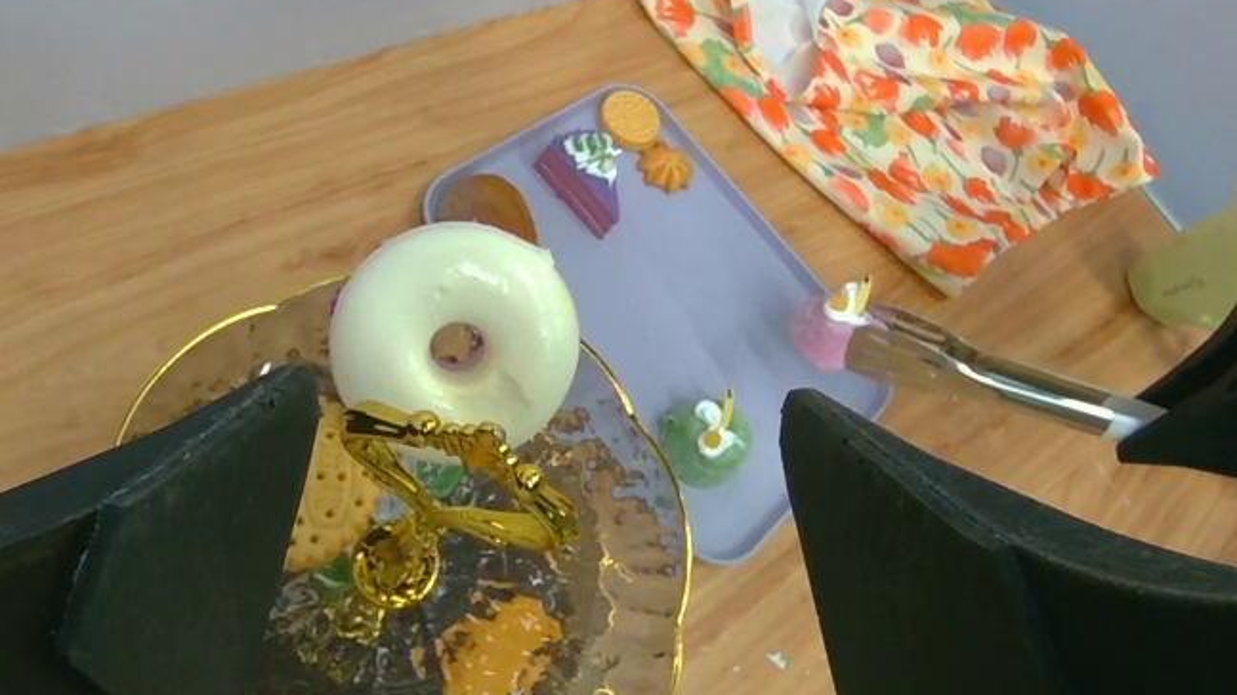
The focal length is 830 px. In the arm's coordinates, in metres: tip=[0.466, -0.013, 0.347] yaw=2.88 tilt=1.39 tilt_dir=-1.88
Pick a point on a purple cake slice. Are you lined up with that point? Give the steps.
Purple cake slice: pixel (577, 180)
Where the gripper would land, going straight down: (470, 497)
Error right in the picture ≈ 0.094 m
Error up in the picture ≈ 0.280 m
Picture right, in the arm's axes = (cos(yaw), sin(yaw)) = (cos(2.88), sin(2.88)) = (-0.966, 0.259)
Picture up, in the arm's axes = (-sin(yaw), cos(yaw)) = (-0.259, -0.966)
Move = error right × picture right + error up × picture up = 0.094 × (-0.966, 0.259) + 0.280 × (-0.259, -0.966) = (-0.163, -0.246) m
Goal = tip + move = (0.466, -0.013) + (-0.163, -0.246) = (0.303, -0.259) m
Length of the move = √((-0.163)² + (-0.246)²) = 0.295 m
Lined up (within 0.02 m)? 0.295 ≥ 0.02, so no
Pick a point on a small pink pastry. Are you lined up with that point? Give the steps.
Small pink pastry: pixel (829, 333)
Where the gripper would land, going straight down: (470, 497)
Error right in the picture ≈ 0.252 m
Error up in the picture ≈ 0.176 m
Picture right, in the arm's axes = (cos(yaw), sin(yaw)) = (cos(2.88), sin(2.88)) = (-0.966, 0.259)
Picture up, in the arm's axes = (-sin(yaw), cos(yaw)) = (-0.259, -0.966)
Move = error right × picture right + error up × picture up = 0.252 × (-0.966, 0.259) + 0.176 × (-0.259, -0.966) = (-0.289, -0.105) m
Goal = tip + move = (0.466, -0.013) + (-0.289, -0.105) = (0.177, -0.118) m
Length of the move = √((-0.289)² + (-0.105)²) = 0.307 m
Lined up (within 0.02 m)? 0.307 ≥ 0.02, so no
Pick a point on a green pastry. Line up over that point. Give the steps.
Green pastry: pixel (707, 440)
Where the gripper would land, going straight down: (470, 497)
Error right in the picture ≈ 0.177 m
Error up in the picture ≈ 0.108 m
Picture right, in the arm's axes = (cos(yaw), sin(yaw)) = (cos(2.88), sin(2.88)) = (-0.966, 0.259)
Picture up, in the arm's axes = (-sin(yaw), cos(yaw)) = (-0.259, -0.966)
Move = error right × picture right + error up × picture up = 0.177 × (-0.966, 0.259) + 0.108 × (-0.259, -0.966) = (-0.199, -0.058) m
Goal = tip + move = (0.466, -0.013) + (-0.199, -0.058) = (0.267, -0.071) m
Length of the move = √((-0.199)² + (-0.058)²) = 0.207 m
Already lined up (within 0.02 m)? 0.207 ≥ 0.02, so no
